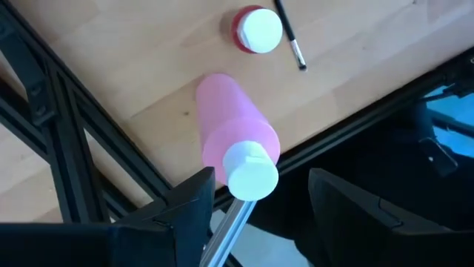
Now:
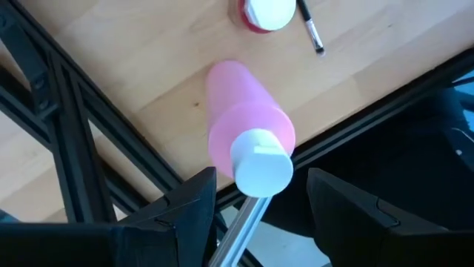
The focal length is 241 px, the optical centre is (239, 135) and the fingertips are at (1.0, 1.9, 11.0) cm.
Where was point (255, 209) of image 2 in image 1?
[241, 212]
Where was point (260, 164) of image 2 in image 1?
[250, 171]
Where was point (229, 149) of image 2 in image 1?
[222, 158]
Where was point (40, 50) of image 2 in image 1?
[38, 58]
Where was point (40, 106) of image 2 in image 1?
[37, 112]
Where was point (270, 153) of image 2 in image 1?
[259, 163]
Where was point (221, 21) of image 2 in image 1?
[213, 37]
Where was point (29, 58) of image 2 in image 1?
[26, 66]
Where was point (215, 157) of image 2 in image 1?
[208, 165]
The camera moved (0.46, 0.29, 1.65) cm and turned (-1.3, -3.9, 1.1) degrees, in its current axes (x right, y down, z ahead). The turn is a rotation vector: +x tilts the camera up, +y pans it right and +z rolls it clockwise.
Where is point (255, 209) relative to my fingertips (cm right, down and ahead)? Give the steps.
Same point in image 1: (241, 212)
Lens distortion: small
Without the rotation = (241, 212) rotated by (1.3, 3.9, -1.1) degrees = (259, 206)
Shift in x = 259 - 255 = 4 px, too small to triangulate
Depth: about 27.9 cm
Right of the camera = (x - centre x) * depth / focal length = (255 - 239) * 27.9 / 241 = 1.9 cm
Down from the camera = (y - centre y) * depth / focal length = (209 - 135) * 27.9 / 241 = 8.6 cm
Offset = (right, down, depth) - fingertips = (1.9, 8.6, 27.9) - (1.0, 1.9, 11.0) = (0.9, 6.7, 16.9) cm
Would the fingertips close on that exact spot? no
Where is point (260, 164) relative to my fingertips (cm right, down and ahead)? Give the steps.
Same point in image 1: (250, 171)
Lens distortion: small
Without the rotation = (250, 171) rotated by (1.3, 3.9, -1.1) degrees = (267, 165)
Shift in x = 267 - 260 = 7 px, too small to triangulate
Depth: about 9.8 cm
Right of the camera = (x - centre x) * depth / focal length = (260 - 239) * 9.8 / 241 = 0.9 cm
Down from the camera = (y - centre y) * depth / focal length = (164 - 135) * 9.8 / 241 = 1.2 cm
Offset = (right, down, depth) - fingertips = (0.9, 1.2, 9.8) - (1.0, 1.9, 11.0) = (-0.1, -0.7, -1.2) cm
Would the fingertips close on that exact spot? maybe
